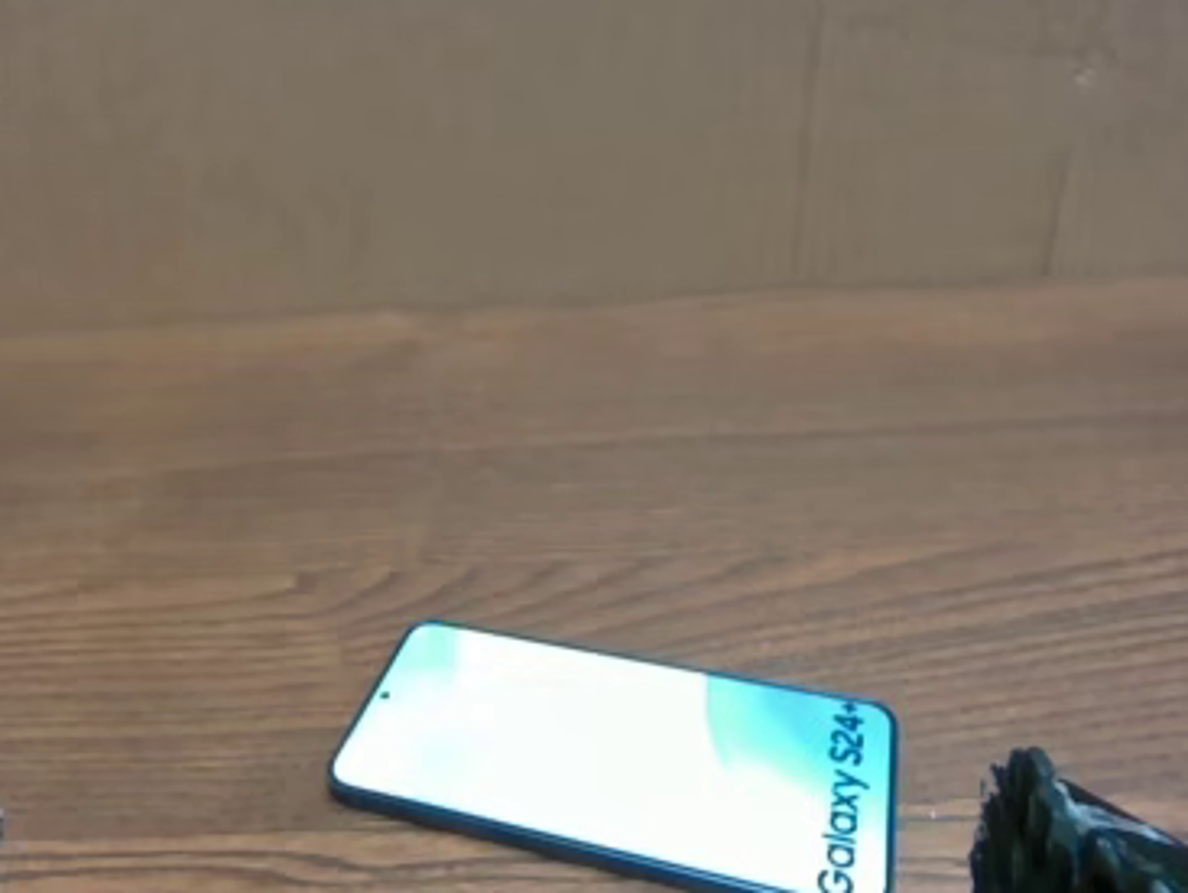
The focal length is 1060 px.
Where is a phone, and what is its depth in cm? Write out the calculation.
Location: (676, 774)
Opposite edges: (362, 713), (894, 819)
Size in the image = sqrt((894 - 362)^2 + (819 - 713)^2) = 542 px
Real size: about 15.6 cm
Depth = focal length * real size / size in the image = 1060 * 15.6 / 542 = 30.5 cm
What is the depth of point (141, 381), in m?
0.560
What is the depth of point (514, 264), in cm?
60.9
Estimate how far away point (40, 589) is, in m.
0.406
